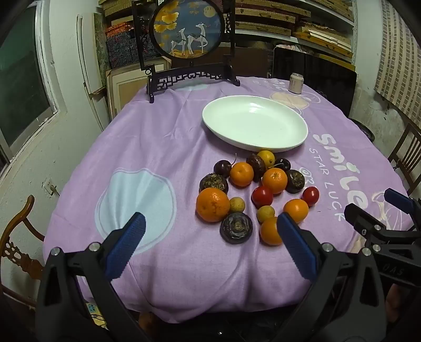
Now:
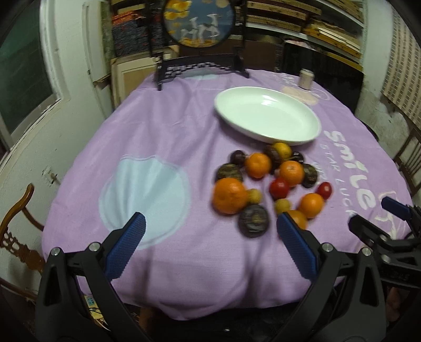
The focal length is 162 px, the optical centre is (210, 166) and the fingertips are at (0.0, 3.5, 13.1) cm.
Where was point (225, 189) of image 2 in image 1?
[207, 199]
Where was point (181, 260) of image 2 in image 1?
[168, 265]
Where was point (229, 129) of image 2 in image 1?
[216, 139]
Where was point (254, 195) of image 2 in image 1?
[236, 203]
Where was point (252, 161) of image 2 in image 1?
[235, 171]
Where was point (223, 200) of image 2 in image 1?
[205, 209]
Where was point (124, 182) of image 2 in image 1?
[117, 195]
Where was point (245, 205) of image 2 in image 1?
[227, 213]
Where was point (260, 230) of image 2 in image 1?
[242, 237]
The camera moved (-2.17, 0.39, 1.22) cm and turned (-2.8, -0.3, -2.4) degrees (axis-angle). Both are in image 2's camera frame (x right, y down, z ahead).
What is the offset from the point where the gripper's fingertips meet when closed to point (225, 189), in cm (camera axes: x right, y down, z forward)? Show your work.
Same point in image 1: (207, 199)
Lens distortion: small
With the camera's turn undone = (207, 199) rotated by (2.8, 0.3, 2.4) degrees = (207, 191)
Disparity in x = 207 − 225 = -18 px
Pixels from centre = 207 − 210 = -3 px
Depth = (focal length × move right − pixels from centre × move ahead) ÷ disparity = (162 × (-2.17) − (-3) × 1.22) ÷ (-18) = (-351.54 − (-3.66)) ÷ (-18) = -347.88 ÷ (-18) = 19.3 cm
Right of the camera = (x − centre x) × depth ÷ focal length = (225 − 210) × 19.3 ÷ 162 = 1.8 cm
Down from the camera = (y − centre y) × depth ÷ focal length = (189 − 166) × 19.3 ÷ 162 = 2.7 cm
From the fingertips = (right, down, depth) − fingertips = (1.8, 2.7, 19.3) − (0.0, 3.5, 13.1) = (1.8, -0.8, 6.2) cm
Is that point where the fingertips would close? no
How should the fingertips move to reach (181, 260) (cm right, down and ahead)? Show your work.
Same point in image 1: (168, 265)
Lens distortion: too large to triangulate
Depth ≈ 15.6 cm
Right of the camera ≈ -3.2 cm
Down from the camera ≈ 10.4 cm
From the fingertips = (right, down, depth) − fingertips = (-3.2, 10.4, 15.6) − (0.0, 3.5, 13.1) = (-3.2, 6.9, 2.5) cm
Is that point where the fingertips would close? no
